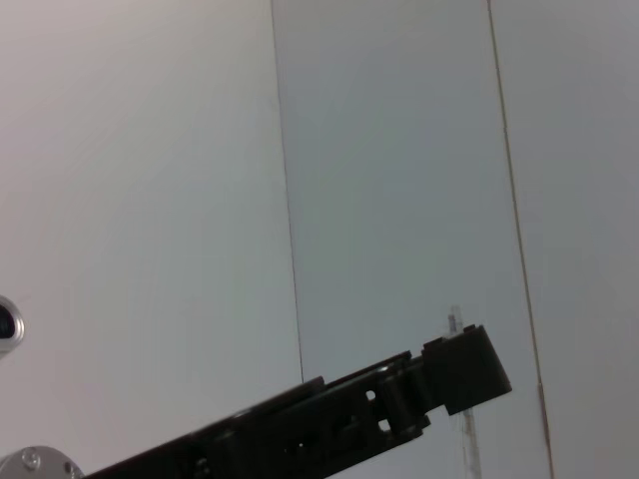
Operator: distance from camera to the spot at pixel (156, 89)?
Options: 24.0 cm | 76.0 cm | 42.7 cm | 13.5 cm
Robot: 76.0 cm
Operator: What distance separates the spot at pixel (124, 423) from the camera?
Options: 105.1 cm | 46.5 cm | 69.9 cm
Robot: 69.9 cm
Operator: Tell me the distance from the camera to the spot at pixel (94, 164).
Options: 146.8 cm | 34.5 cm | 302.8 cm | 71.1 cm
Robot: 71.1 cm
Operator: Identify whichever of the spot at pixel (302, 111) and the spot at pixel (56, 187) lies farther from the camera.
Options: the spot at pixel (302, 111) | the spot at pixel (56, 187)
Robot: the spot at pixel (302, 111)
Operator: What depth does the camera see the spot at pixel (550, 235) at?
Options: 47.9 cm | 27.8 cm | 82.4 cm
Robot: 47.9 cm
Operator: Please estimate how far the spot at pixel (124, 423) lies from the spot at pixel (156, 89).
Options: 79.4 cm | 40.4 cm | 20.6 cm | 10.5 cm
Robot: 40.4 cm
